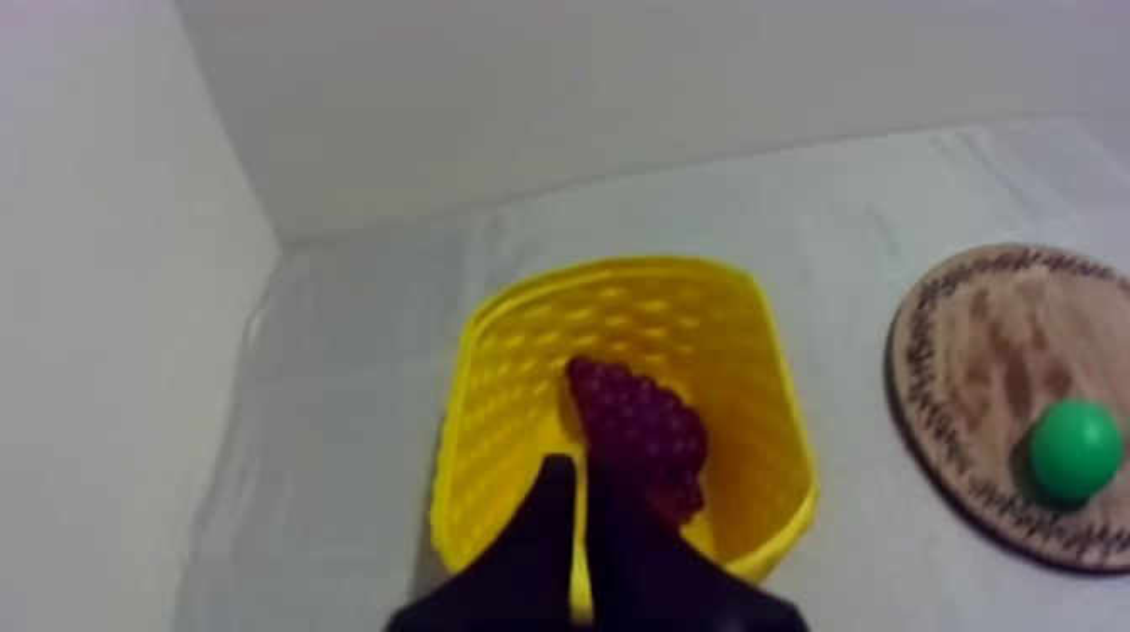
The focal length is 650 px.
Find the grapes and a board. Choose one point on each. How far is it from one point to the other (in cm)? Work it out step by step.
Grapes: pixel (638, 426), depth ≈ 40.9 cm
Board: pixel (986, 387), depth ≈ 42.6 cm
Gap across the image ≈ 28.0 cm
Depth gap = 42.6 - 40.9 = 1.7 cm
Distance = sqrt(gap across the image^2 + depth gap^2) = sqrt(28.0^2 + 1.7^2) = 28.1 cm
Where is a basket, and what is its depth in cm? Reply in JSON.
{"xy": [505, 352], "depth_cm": 42.4}
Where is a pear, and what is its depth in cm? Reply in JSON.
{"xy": [1073, 451], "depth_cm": 31.9}
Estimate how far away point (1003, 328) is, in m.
0.462
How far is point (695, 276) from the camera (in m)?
0.418
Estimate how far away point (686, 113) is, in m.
0.677
